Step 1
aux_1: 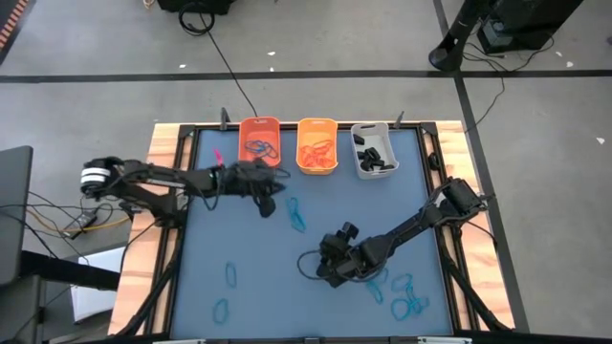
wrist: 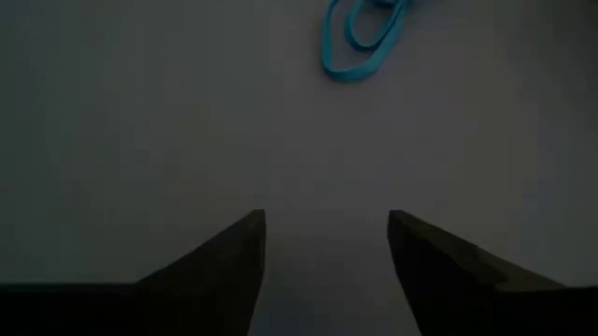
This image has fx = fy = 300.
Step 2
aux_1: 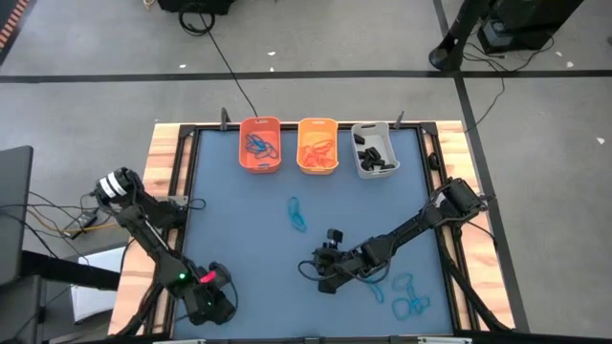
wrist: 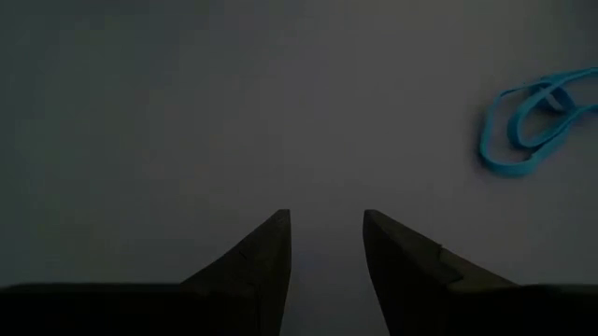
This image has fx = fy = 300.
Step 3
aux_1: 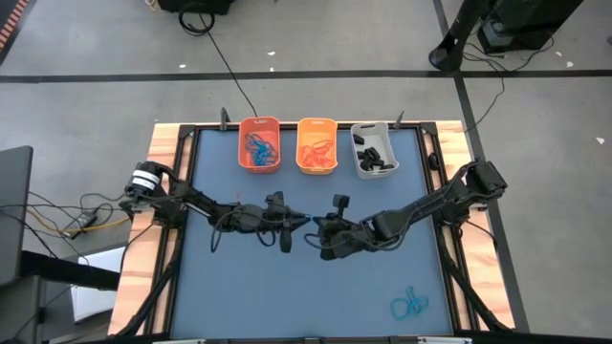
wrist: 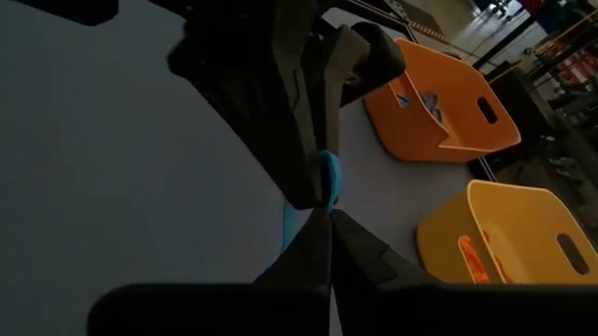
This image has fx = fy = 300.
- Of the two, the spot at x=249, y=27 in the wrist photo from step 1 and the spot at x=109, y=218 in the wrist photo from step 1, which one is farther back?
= spot at x=249, y=27 in the wrist photo from step 1
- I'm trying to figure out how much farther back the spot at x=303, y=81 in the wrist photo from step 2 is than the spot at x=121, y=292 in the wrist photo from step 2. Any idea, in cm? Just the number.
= 13.5
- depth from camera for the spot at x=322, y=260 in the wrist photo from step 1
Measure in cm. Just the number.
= 12.2
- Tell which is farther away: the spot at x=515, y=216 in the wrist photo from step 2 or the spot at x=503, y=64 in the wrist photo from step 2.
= spot at x=503, y=64 in the wrist photo from step 2
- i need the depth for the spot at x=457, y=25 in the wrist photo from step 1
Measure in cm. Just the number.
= 17.8
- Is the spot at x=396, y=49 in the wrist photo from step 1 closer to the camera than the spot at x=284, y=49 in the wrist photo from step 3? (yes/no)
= No.
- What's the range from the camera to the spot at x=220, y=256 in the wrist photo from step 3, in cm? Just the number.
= 21.5
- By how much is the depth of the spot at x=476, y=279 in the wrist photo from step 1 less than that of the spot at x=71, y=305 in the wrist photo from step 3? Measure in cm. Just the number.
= 10.2
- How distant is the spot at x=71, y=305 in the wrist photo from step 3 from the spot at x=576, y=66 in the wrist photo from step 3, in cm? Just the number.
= 341.0
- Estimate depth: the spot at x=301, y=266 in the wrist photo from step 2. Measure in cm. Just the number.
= 12.6
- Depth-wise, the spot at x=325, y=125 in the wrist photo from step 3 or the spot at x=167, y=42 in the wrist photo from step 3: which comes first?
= spot at x=325, y=125 in the wrist photo from step 3
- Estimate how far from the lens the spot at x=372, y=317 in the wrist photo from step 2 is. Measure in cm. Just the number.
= 12.0
